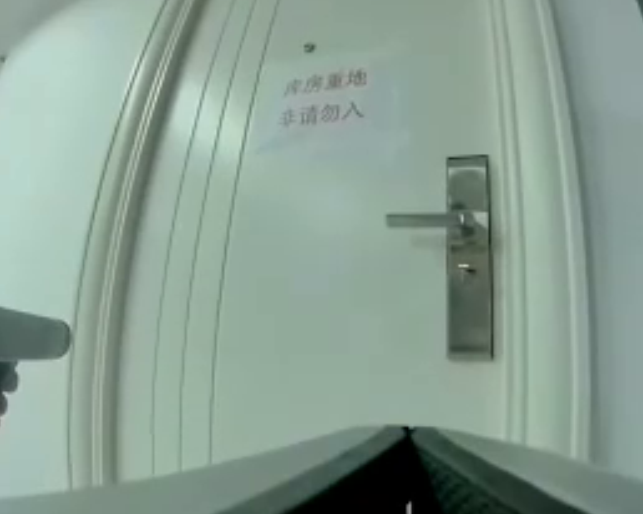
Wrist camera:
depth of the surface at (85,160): 39 inches
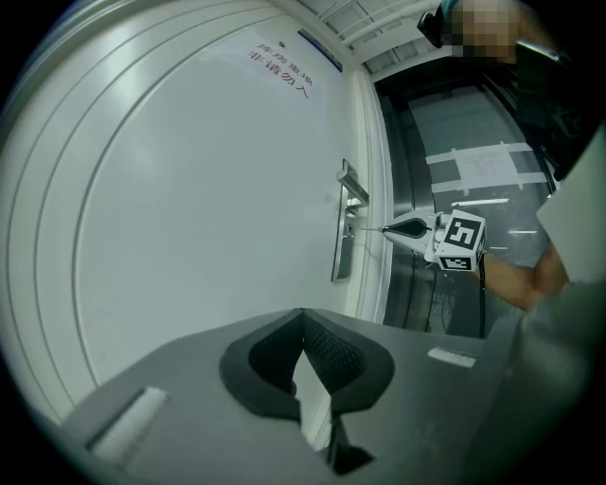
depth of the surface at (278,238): 9 inches
